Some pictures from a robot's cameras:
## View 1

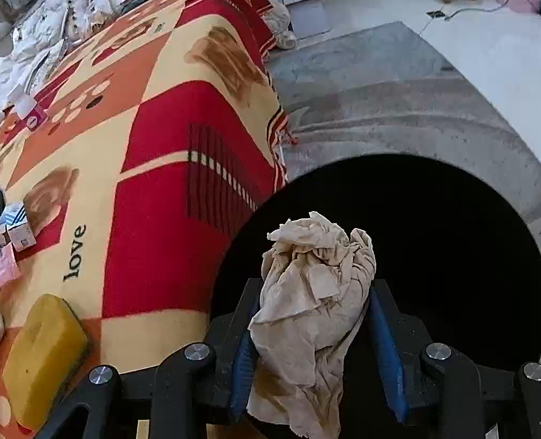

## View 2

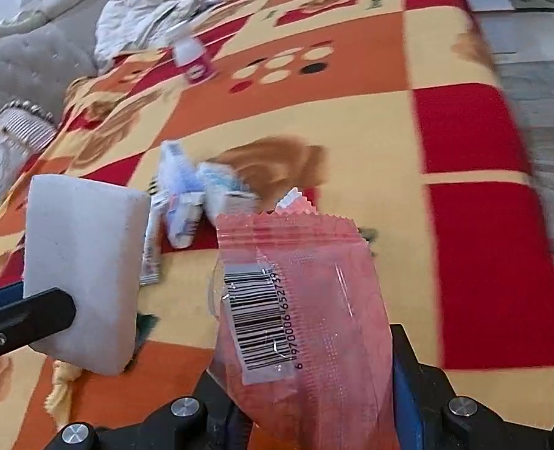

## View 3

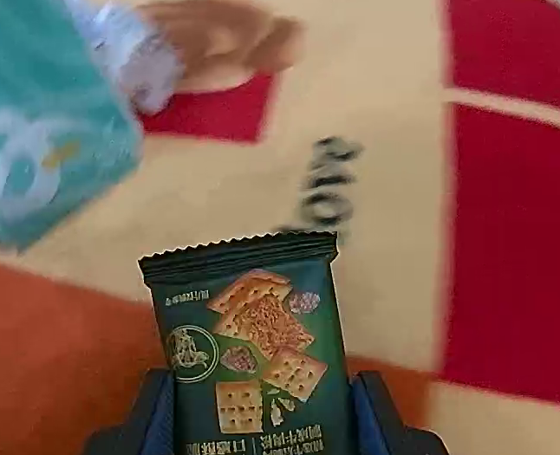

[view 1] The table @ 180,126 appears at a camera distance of 11.8 in.
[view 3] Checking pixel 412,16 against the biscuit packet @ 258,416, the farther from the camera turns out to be pixel 412,16.
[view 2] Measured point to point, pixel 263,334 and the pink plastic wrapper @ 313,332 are 0.4 in apart.
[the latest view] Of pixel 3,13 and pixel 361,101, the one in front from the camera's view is pixel 3,13.
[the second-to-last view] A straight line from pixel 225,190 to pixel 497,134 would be 8.5 in long.
